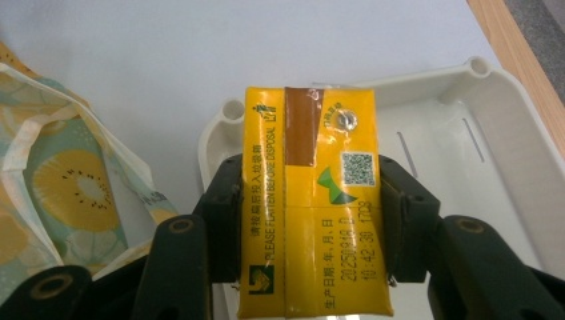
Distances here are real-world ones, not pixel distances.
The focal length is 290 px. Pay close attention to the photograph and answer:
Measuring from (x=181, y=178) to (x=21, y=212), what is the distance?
7.9 centimetres

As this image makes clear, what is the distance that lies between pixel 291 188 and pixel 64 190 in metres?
0.13

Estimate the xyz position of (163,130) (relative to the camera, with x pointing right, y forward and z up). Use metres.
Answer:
(-0.080, 0.194, 0.020)

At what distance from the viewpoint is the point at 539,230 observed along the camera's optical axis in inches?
7.46

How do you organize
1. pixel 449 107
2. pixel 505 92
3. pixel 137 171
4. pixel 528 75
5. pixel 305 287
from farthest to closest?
pixel 528 75
pixel 449 107
pixel 505 92
pixel 137 171
pixel 305 287

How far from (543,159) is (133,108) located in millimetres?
266

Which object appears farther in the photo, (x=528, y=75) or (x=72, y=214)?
(x=528, y=75)

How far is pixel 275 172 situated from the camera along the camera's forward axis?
0.07 metres

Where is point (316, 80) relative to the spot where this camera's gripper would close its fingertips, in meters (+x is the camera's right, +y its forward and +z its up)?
(0.017, 0.104, 0.066)

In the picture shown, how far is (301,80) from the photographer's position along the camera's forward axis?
21.5 centimetres

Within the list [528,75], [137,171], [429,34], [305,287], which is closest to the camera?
[305,287]

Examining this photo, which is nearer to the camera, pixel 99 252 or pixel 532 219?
pixel 99 252

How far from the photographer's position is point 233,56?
21.5 centimetres

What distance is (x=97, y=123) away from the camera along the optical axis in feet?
0.43

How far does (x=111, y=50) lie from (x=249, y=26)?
0.10 meters

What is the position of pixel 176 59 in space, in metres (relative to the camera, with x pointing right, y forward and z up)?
(-0.077, 0.210, 0.073)

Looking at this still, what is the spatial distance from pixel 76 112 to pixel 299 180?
0.446 ft

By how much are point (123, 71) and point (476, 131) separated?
25.9 cm

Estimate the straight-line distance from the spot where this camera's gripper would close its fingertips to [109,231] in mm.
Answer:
112

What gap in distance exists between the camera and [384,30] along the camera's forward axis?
237 mm

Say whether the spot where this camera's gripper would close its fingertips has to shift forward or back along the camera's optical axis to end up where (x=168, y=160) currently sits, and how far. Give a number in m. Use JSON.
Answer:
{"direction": "forward", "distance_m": 0.077}

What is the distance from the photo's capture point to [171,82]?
0.670 ft

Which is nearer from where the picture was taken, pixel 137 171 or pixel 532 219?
pixel 137 171

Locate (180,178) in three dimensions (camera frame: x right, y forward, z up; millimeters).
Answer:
(-65, 187, -12)

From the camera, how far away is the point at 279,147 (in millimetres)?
70

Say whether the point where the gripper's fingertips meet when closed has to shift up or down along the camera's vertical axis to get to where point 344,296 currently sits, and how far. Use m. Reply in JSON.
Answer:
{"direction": "down", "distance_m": 0.022}

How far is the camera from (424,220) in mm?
68
